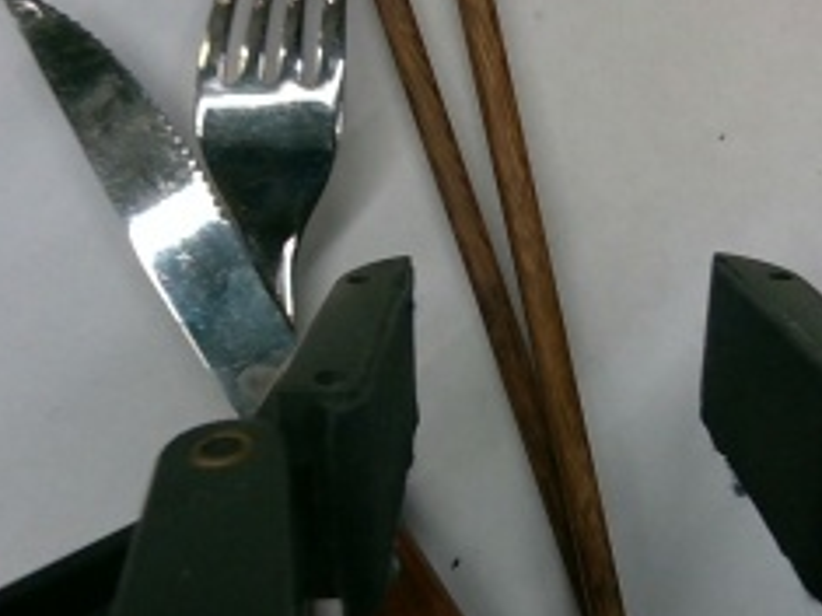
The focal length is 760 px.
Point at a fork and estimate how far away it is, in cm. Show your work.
Pixel: (271, 61)
Opposite edges: (197, 113), (340, 123)
Size in pixels = √((340 - 197)² + (123 - 113)²) = 143 px
Physical size ≈ 2.4 cm
Distance = focal length × physical size / size in pixels = 760 × 2.4 / 143 = 12.8 cm
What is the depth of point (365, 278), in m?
0.10
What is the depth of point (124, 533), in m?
0.07
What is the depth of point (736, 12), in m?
0.15
